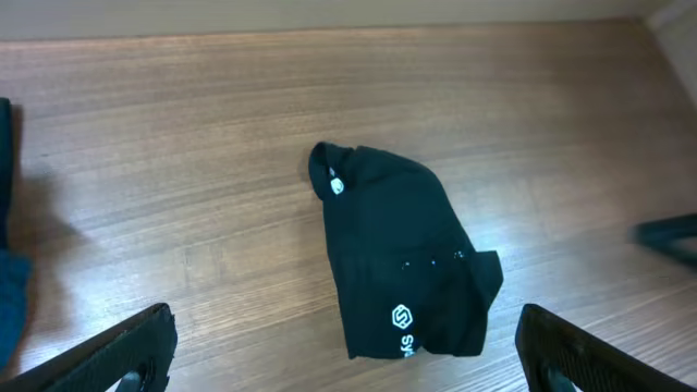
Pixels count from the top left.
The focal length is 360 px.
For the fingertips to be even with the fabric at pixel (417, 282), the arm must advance 23 cm.
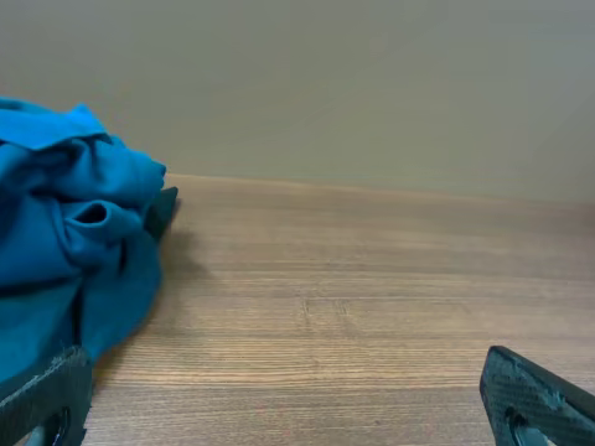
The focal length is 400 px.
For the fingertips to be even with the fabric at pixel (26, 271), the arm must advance 14 cm.
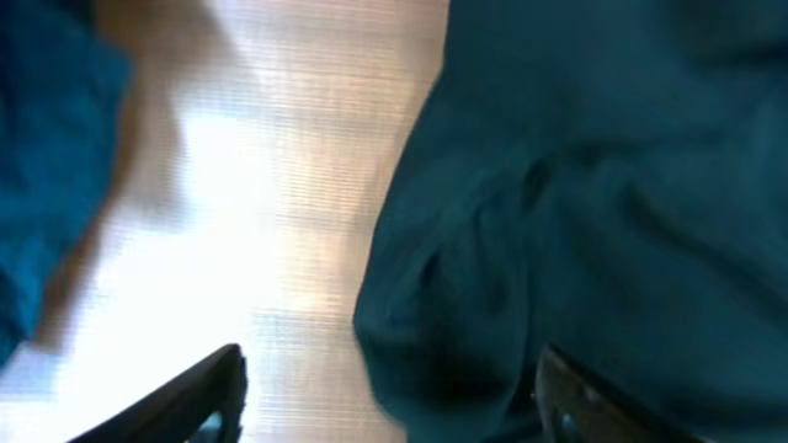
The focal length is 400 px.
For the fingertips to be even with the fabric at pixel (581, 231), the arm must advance 13 cm.
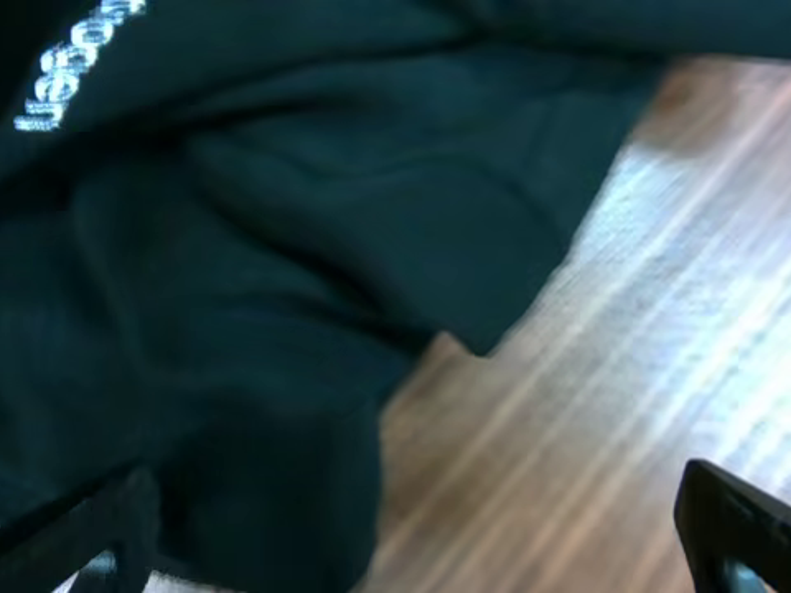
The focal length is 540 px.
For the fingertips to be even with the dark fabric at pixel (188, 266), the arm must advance 4 cm.
